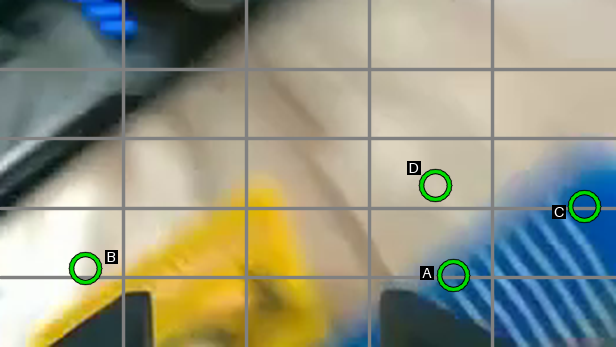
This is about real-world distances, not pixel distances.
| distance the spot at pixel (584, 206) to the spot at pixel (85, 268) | 0.385 metres |
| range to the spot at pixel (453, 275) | 0.258 metres |
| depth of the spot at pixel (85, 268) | 0.542 metres |
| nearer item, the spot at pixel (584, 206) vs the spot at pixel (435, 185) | The spot at pixel (584, 206) |
